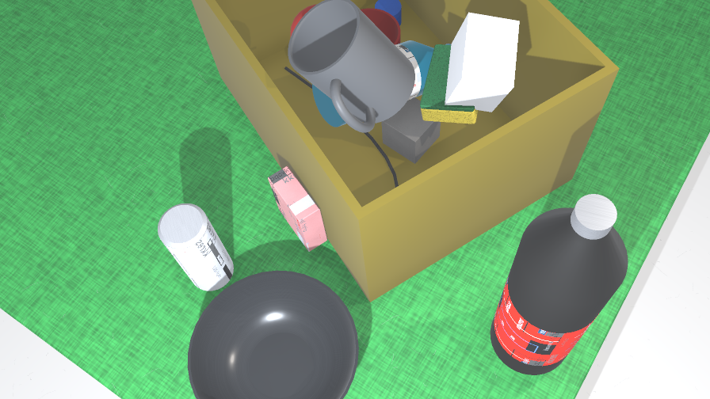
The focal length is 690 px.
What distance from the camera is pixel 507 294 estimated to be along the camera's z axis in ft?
2.139

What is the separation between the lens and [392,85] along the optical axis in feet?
2.308

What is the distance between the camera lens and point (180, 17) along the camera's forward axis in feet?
3.425

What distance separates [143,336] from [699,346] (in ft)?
3.776

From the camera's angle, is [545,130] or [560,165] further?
[560,165]

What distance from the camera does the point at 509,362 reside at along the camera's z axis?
756mm

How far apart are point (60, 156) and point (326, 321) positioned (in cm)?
44.4

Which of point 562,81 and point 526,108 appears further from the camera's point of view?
point 526,108

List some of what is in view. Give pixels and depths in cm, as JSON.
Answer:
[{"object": "bowl", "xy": [274, 341], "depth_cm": 79.5}, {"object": "mug", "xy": [359, 71], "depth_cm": 66.8}, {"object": "bottle", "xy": [558, 284], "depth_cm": 55.2}, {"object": "block", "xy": [410, 131], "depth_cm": 85.4}]

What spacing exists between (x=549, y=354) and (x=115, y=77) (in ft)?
2.306

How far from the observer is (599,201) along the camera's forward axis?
51.2 cm

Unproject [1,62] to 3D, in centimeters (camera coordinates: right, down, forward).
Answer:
(-52.2, -20.3, 102.5)

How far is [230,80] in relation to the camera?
2.967 feet

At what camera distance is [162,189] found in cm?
90.4

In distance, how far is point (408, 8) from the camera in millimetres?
1018

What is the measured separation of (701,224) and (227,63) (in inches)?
46.92

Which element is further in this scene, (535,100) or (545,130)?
(535,100)

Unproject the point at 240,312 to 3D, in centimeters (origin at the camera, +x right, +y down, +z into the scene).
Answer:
(-13.1, 12.9, 79.2)
